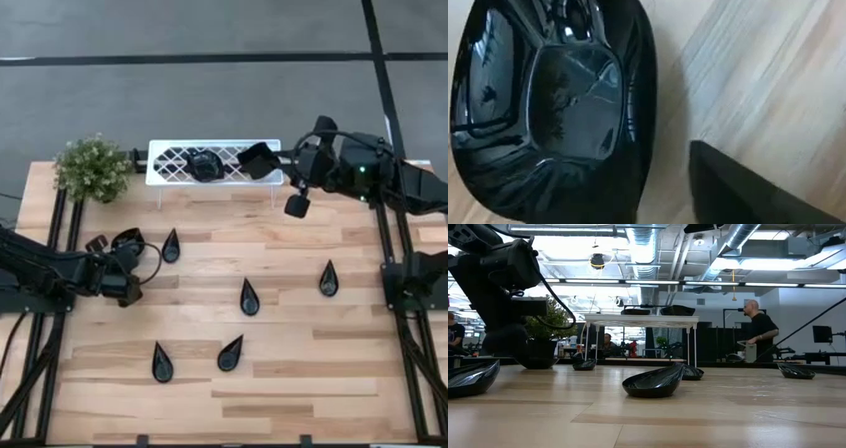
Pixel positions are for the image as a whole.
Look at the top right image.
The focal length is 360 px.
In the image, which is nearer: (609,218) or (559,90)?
(609,218)

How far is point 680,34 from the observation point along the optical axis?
0.145m

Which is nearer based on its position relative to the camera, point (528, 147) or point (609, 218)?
point (609, 218)

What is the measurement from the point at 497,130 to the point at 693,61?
79 mm

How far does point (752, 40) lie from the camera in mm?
134

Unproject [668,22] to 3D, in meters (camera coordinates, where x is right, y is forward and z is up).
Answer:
(0.009, 0.147, 0.038)

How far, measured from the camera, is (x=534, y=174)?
0.397ft

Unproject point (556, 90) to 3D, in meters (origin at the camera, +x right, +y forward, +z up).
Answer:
(-0.032, 0.125, 0.008)

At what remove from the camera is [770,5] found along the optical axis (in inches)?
5.22

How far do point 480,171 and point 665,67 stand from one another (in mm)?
81

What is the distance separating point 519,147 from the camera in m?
0.124

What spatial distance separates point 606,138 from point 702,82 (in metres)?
0.046

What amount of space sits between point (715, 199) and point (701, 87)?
6.3 centimetres

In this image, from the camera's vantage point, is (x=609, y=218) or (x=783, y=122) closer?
(x=609, y=218)

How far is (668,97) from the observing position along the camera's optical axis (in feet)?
0.472

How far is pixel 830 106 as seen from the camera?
0.122 m

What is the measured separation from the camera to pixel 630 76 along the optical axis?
0.117 m

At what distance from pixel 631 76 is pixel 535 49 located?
0.127ft

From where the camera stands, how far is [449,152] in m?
0.184

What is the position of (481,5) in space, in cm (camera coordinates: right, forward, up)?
(-6.2, 12.7, 4.0)

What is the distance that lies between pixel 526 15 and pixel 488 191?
64mm
